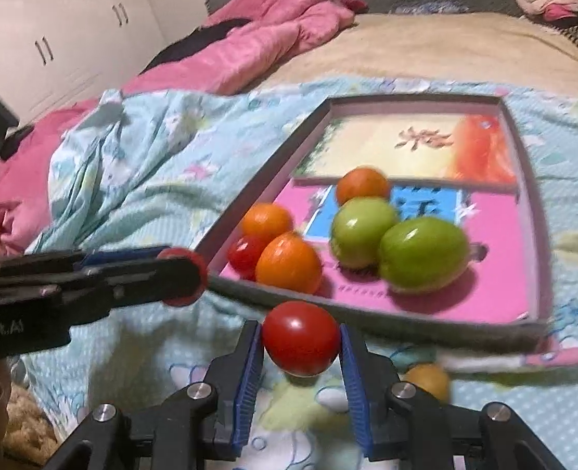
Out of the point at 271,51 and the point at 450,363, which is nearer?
the point at 450,363

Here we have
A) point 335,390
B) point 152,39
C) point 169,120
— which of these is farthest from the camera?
point 152,39

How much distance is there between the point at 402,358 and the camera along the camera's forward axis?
0.482ft

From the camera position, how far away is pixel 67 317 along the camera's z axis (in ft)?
0.27

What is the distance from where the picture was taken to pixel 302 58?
0.79 m

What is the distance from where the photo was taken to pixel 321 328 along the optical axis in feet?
0.35

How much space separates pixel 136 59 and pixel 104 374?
9.028ft

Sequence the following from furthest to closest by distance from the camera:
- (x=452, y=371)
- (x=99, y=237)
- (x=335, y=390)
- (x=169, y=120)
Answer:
(x=169, y=120) → (x=99, y=237) → (x=335, y=390) → (x=452, y=371)

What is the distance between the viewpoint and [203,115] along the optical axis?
517 millimetres

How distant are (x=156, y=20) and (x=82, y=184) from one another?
9.129ft

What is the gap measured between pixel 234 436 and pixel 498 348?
12.8cm

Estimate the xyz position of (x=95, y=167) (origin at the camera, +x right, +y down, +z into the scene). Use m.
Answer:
(-0.272, -0.096, 0.383)

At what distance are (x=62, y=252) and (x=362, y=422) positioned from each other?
0.572 feet

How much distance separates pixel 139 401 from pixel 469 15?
5.676 feet

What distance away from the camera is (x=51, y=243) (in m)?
0.31

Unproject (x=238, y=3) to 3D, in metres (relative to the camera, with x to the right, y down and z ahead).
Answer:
(-0.316, -1.369, 1.514)

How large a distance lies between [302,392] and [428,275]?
92 mm

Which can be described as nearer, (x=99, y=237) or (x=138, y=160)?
(x=99, y=237)

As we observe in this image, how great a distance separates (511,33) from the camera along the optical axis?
645mm

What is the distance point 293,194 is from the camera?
293 millimetres

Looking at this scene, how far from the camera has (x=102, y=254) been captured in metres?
0.15

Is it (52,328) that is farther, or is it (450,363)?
(450,363)

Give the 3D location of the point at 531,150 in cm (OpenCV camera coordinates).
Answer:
(24.0, -8.7, 24.3)
